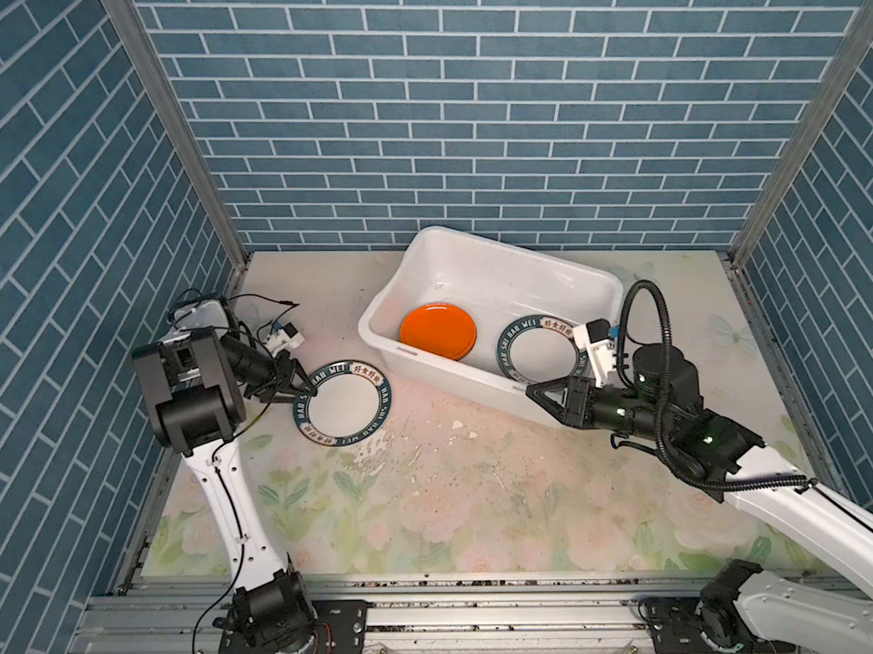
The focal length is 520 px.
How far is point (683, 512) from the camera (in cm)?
86.5
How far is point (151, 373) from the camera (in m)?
0.62
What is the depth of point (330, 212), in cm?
118.4
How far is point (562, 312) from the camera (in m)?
1.13
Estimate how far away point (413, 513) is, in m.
0.86
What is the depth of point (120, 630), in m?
0.76
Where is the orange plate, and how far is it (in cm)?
(446, 329), 106.3 cm
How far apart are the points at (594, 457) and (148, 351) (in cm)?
70.4
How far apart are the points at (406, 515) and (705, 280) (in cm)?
83.8
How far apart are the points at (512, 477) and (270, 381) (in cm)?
44.4
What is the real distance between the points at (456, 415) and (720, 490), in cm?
50.7
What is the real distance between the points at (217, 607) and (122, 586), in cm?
30.7
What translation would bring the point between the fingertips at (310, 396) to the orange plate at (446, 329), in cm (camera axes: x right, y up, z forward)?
25.1, 12.0, 8.2
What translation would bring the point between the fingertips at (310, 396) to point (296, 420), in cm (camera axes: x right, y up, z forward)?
-1.5, -3.8, -3.5
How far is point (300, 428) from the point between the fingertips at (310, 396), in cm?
6.6
